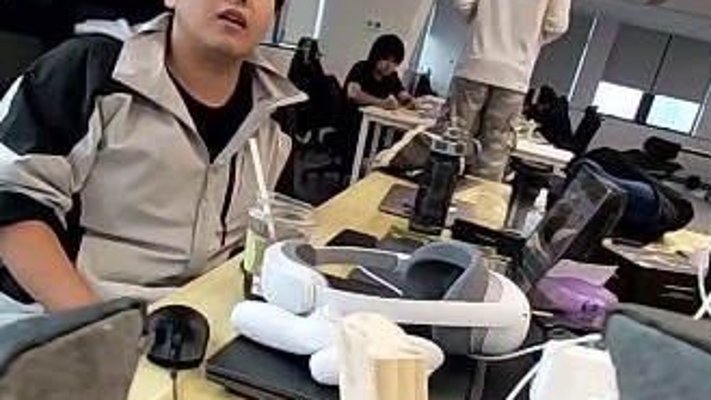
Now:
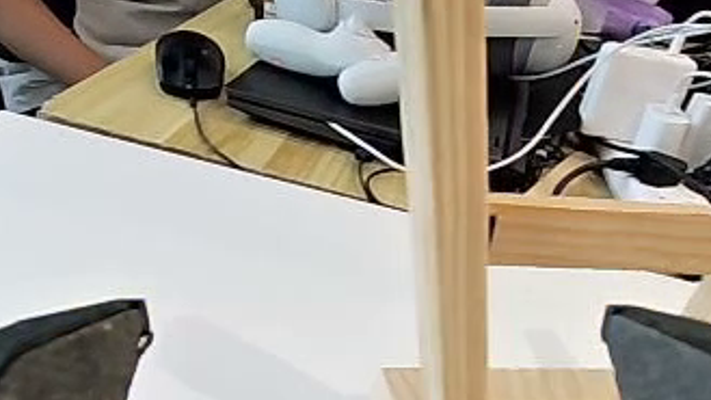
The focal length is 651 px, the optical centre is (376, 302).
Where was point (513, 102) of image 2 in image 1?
[470, 379]
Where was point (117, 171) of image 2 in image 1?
out of view
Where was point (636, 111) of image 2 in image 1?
out of view
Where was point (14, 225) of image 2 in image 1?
out of view
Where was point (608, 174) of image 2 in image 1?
out of view
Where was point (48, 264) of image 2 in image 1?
out of view
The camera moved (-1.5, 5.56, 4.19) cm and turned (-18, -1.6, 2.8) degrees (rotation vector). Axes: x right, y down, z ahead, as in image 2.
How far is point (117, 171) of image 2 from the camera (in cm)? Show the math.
Match in image 1: out of view, so can't triangulate
Depth ≈ 44.5 cm
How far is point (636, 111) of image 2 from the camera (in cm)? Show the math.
Match in image 1: out of view, so can't triangulate
Depth ≈ 55.9 cm
